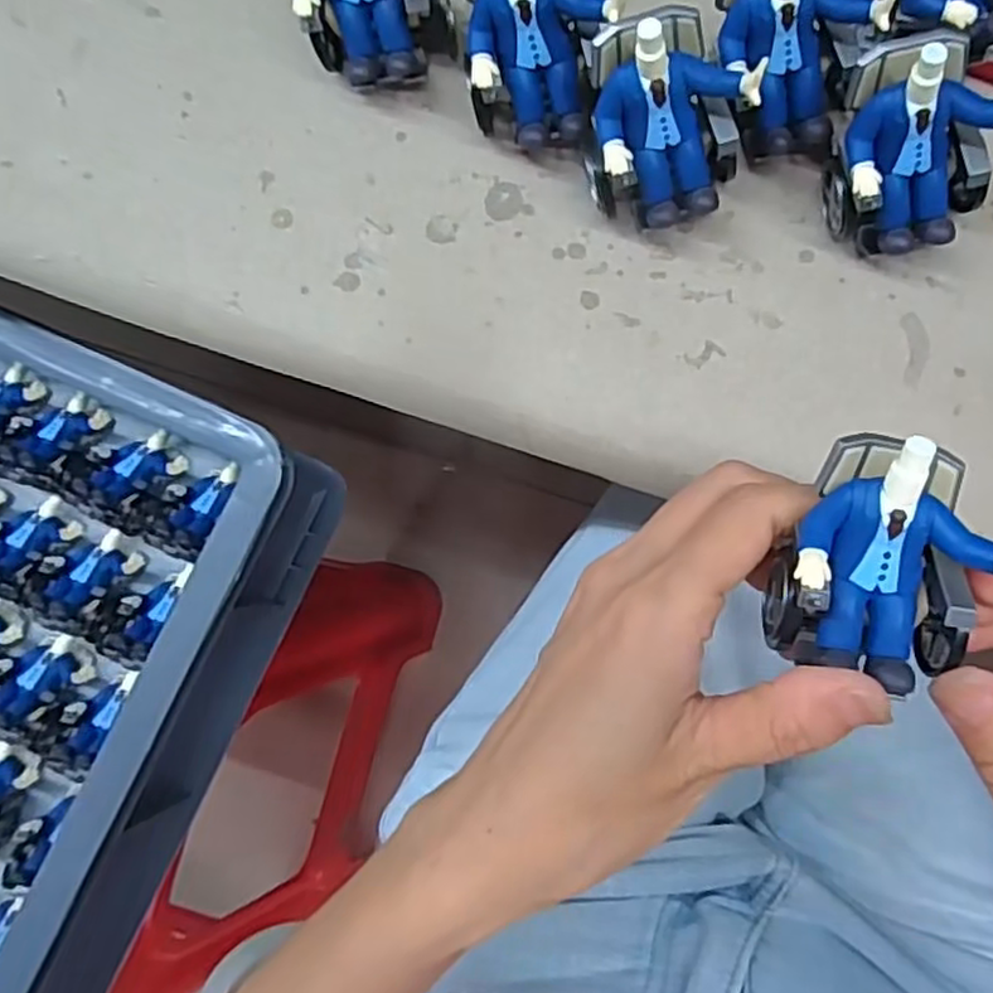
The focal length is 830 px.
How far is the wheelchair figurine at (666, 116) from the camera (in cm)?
26.3
